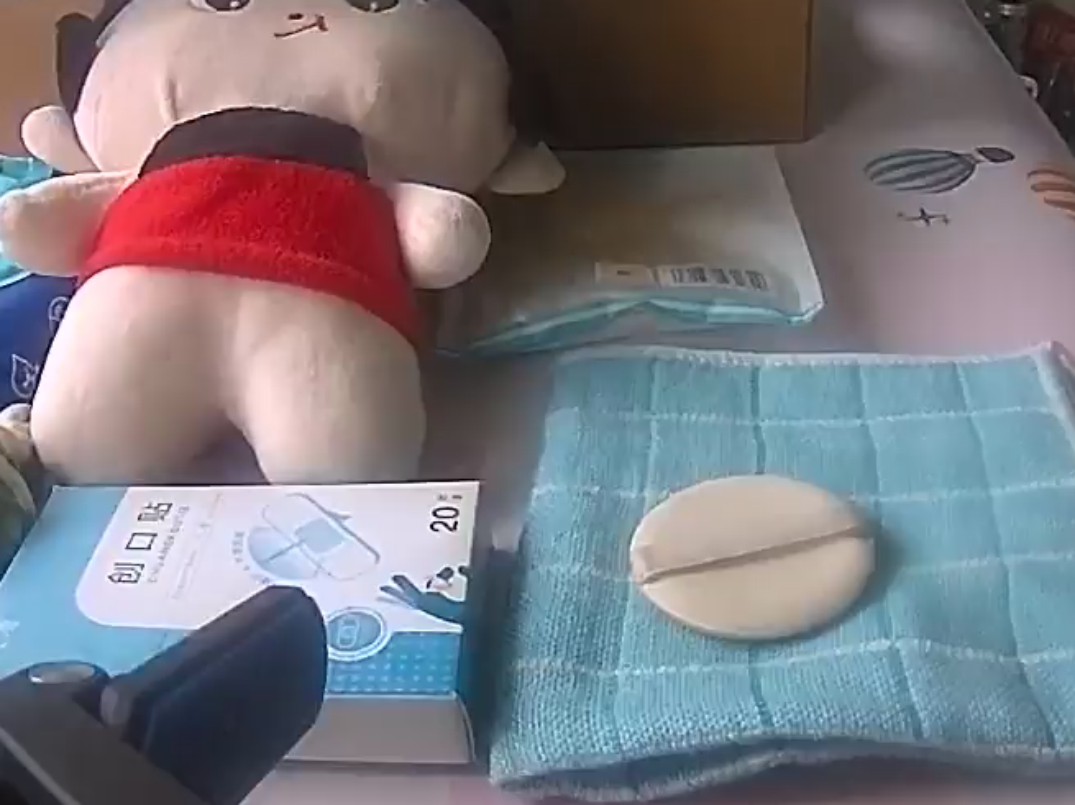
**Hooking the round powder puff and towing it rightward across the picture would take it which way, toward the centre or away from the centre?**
away from the centre

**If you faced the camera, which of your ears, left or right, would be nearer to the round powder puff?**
left

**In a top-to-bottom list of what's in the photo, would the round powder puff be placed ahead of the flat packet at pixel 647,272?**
no

